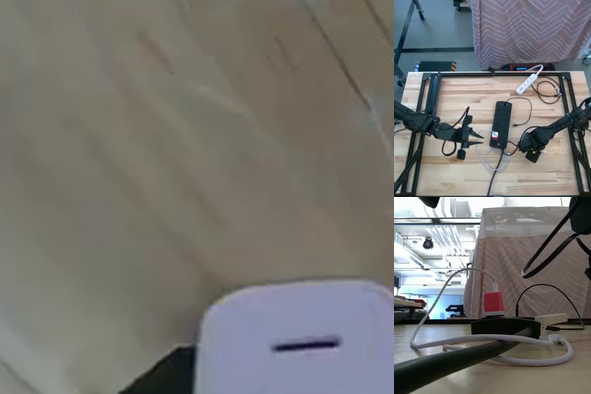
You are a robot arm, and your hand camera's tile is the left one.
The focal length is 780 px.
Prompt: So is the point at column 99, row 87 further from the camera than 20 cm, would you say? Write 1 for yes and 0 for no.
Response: 0

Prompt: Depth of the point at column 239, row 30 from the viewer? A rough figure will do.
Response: ~10 cm

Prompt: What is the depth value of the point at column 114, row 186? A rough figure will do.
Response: ~11 cm

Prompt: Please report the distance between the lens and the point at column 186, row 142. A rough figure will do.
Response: ~10 cm

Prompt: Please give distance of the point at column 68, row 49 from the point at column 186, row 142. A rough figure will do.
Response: ~2 cm

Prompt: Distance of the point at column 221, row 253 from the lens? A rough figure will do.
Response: ~11 cm

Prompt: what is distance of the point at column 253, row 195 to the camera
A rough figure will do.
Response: ~11 cm

